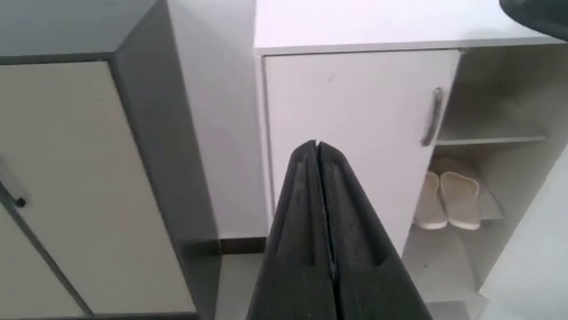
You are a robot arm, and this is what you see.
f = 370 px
What's the depth of pixel column 315, row 17 in this frame? Answer: 512 millimeters.
Say the depth of pixel column 115, row 128. Answer: 505 millimeters.
What distance separates pixel column 412, row 136 from the camera? Answer: 514 millimeters.
How much distance lies between pixel column 412, row 136 and pixel column 173, row 235, point to point? Answer: 438 millimeters.
Depth estimate for pixel column 44, row 176, please. Answer: 552 millimeters.
Please tell me the depth of pixel column 102, row 271 as seen from the camera. Answer: 701 millimeters.
Does the camera see pixel column 173, row 235 at a greater distance than pixel column 38, row 137? Yes or no? Answer: Yes.
